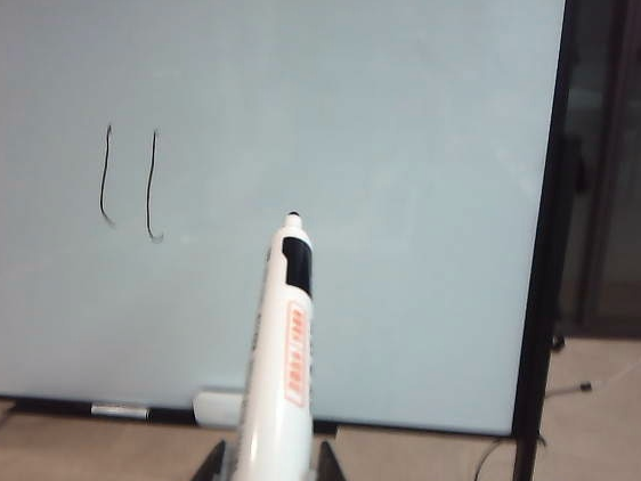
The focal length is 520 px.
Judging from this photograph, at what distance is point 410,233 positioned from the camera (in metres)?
0.722

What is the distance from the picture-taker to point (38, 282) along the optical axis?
85.6cm

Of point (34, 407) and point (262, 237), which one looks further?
point (34, 407)

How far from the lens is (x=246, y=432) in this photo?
0.098 m

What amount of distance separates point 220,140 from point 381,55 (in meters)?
0.243

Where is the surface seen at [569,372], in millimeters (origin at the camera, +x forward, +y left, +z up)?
(2049, -987, -522)

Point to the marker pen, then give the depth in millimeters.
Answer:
(280, 355), 117 millimeters

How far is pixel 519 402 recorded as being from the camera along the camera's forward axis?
0.787 m

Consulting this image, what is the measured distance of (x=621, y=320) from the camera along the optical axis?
87.69 inches

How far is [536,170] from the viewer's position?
66.5 centimetres

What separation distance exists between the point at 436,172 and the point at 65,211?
55.6cm

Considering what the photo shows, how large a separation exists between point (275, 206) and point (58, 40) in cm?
36.3

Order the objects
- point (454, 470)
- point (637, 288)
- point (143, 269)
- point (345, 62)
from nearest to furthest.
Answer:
point (345, 62) → point (143, 269) → point (454, 470) → point (637, 288)

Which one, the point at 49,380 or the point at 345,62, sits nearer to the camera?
the point at 345,62

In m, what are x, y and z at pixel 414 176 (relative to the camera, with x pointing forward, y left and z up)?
(0.693, -0.126, 0.086)

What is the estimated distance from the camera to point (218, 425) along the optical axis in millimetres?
865

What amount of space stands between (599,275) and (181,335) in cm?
191.2

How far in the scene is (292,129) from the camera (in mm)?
698
